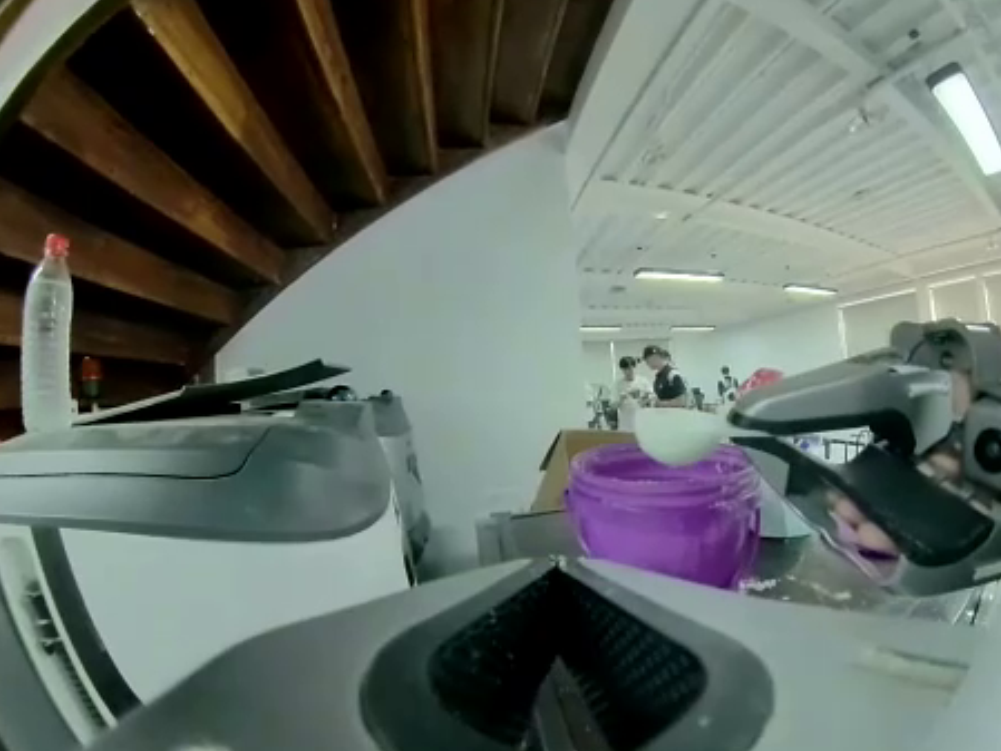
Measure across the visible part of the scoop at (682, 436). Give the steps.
True size ~ 4.6 cm
Endpoints: (636, 436), (730, 436)
Apparent size = 730 - 636 = 94 px
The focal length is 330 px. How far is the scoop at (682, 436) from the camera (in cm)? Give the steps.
Distance from the camera = focal length * true size / apparent size = 330 * 4.6 / 94 = 16.1 cm
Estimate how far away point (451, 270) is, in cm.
138.9
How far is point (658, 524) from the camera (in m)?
0.21
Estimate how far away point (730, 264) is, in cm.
366.7
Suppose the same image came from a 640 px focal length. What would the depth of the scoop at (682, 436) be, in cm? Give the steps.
Distance from the camera = focal length * true size / apparent size = 640 * 4.6 / 94 = 31.3 cm
